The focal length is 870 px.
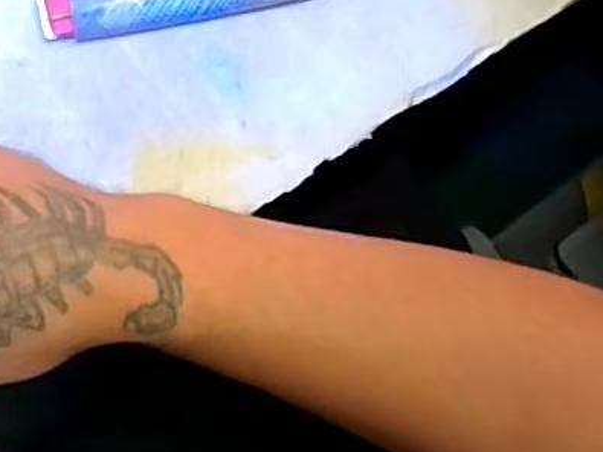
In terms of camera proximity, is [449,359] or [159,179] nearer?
[449,359]

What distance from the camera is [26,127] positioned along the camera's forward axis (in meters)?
0.365

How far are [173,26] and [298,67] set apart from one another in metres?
0.060

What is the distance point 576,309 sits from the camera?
336 millimetres

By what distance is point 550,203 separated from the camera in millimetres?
1097

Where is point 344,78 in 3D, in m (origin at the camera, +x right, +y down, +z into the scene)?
(0.018, -0.067, 0.405)

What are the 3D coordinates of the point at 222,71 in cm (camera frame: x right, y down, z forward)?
(-3.5, -6.9, 38.9)

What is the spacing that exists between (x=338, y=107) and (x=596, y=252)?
2.137 feet

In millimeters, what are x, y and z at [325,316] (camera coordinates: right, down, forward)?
(6, 30, 314)

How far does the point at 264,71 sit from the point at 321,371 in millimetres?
142

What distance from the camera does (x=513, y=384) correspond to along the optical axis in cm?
31.9

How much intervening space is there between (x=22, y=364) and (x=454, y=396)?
0.145 metres

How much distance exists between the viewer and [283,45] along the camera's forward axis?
39.7 cm

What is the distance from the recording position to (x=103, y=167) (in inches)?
14.70

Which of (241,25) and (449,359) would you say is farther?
(241,25)

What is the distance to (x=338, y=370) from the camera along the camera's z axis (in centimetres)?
31.7

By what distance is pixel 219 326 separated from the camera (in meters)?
0.310

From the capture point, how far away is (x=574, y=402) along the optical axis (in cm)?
32.3

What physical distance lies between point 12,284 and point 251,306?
0.082 meters
